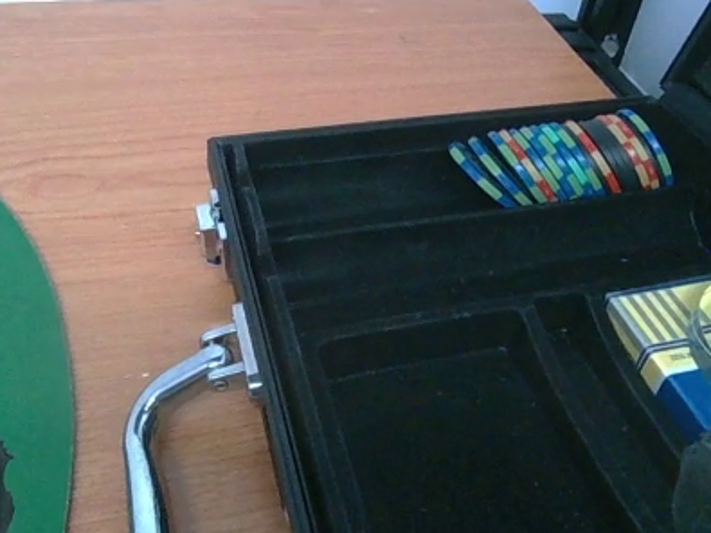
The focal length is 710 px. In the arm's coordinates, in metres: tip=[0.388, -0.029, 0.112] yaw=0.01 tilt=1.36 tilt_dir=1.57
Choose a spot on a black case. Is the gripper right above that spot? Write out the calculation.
Black case: at (477, 454)
Going straight down, the gripper lands: below the image
Gap right in the image ≈ 0.043 m
Gap up in the image ≈ 0.066 m
Image right, in the arm's axes = (cos(yaw), sin(yaw)) = (cos(0.01), sin(0.01)) = (1.000, 0.010)
Image up, in the arm's axes = (-sin(yaw), cos(yaw)) = (-0.010, 1.000)
Move = gap right · image right + gap up · image up = 0.043 · (1.000, 0.010) + 0.066 · (-0.010, 1.000) = (0.042, 0.066) m
Target = tip + move = (0.388, -0.029) + (0.042, 0.066) = (0.430, 0.037) m
Length of the move = √(0.042² + 0.066²) = 0.078 m
Lined up (within 0.02 m)? 0.078 ≥ 0.02, so no
